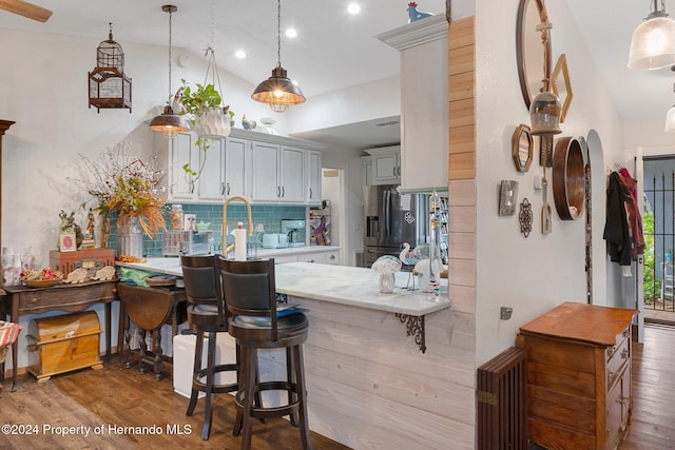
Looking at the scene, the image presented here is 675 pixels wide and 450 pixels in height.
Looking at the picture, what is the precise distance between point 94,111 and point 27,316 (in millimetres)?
1917

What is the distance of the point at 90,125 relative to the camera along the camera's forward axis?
13.5 feet

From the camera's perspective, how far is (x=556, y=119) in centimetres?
211

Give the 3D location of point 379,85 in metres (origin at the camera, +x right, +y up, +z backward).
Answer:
(0.46, 1.54, -4.88)

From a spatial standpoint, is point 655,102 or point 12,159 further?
point 655,102

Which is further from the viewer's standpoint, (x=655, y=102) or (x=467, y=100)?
(x=655, y=102)

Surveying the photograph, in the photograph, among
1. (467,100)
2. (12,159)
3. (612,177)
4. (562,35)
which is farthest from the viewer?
(612,177)

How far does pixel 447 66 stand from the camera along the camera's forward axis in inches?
83.7

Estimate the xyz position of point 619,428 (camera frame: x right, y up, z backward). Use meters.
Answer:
(1.59, -1.15, -2.50)

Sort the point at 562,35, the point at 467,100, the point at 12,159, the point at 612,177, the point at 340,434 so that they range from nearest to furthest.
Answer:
the point at 467,100 → the point at 340,434 → the point at 562,35 → the point at 12,159 → the point at 612,177

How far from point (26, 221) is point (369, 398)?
3.27 metres

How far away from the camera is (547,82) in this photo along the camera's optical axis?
2432 millimetres

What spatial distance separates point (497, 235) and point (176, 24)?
138 inches

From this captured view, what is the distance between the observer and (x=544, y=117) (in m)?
2.11

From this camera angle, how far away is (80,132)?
13.3 feet

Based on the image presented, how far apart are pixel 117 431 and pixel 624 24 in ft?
14.6

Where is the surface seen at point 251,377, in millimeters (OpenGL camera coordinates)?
(-430, -766, -2215)

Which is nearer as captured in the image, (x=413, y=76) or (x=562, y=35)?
(x=413, y=76)

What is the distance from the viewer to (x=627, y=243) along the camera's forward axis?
14.0ft

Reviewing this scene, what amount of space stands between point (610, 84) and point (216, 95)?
12.6ft

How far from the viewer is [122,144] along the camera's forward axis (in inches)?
171

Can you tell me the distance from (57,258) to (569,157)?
13.4ft

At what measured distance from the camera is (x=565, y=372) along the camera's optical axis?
220 cm
